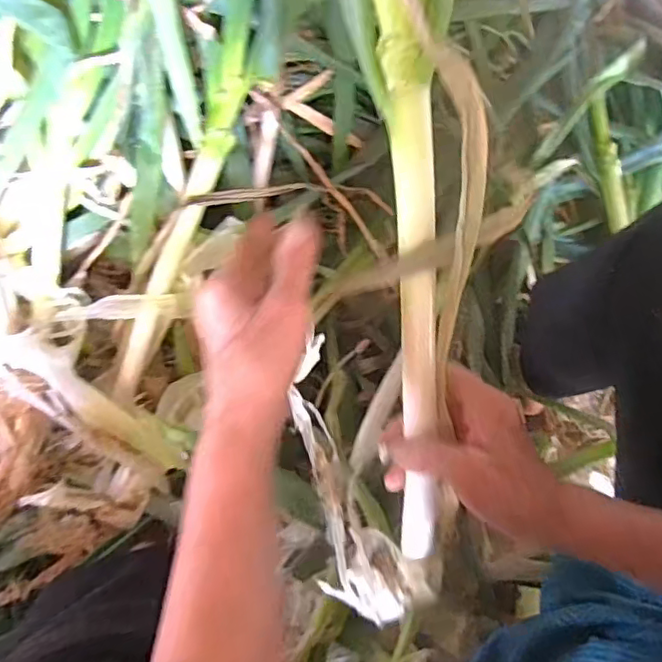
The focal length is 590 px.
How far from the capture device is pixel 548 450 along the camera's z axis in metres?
0.68

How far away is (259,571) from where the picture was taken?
11.56 inches

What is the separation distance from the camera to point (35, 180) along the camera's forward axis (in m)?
0.64

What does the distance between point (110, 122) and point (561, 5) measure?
2.343 ft

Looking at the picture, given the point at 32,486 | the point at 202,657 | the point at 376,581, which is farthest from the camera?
the point at 32,486

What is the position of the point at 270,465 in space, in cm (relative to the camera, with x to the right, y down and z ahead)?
(-2.9, 6.7, 31.1)

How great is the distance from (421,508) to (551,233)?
53.2 centimetres

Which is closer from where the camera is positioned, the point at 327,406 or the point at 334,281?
the point at 327,406

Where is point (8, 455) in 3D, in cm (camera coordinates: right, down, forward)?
(-34.8, 13.2, 70.7)

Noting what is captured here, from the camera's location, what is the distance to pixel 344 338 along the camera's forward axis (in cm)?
75.3

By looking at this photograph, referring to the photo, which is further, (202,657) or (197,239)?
(197,239)

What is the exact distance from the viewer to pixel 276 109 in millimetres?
738

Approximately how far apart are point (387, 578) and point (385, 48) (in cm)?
34.0

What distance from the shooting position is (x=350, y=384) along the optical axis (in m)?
0.67

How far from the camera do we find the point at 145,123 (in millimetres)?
632

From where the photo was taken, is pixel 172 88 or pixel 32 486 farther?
pixel 32 486

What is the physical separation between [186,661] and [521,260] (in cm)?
61.5

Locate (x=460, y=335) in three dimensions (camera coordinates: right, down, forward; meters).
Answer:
(0.148, 0.004, 0.653)

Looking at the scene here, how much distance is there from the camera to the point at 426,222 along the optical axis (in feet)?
1.19

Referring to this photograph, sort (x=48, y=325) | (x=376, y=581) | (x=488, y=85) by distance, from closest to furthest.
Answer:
1. (x=376, y=581)
2. (x=48, y=325)
3. (x=488, y=85)

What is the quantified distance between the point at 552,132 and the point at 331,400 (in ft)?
1.65

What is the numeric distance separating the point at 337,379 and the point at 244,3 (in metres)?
0.44

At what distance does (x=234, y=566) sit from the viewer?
28.9 centimetres
